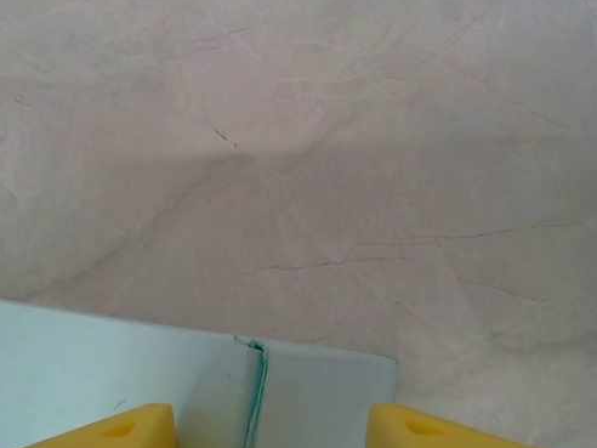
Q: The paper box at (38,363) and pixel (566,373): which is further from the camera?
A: Pixel (566,373).
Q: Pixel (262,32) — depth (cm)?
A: 24.4 centimetres.
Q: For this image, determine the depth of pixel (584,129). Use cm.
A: 17.1 centimetres.
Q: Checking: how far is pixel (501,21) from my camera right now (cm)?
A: 19.3 centimetres.
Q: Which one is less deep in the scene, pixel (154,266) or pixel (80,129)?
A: Pixel (154,266).
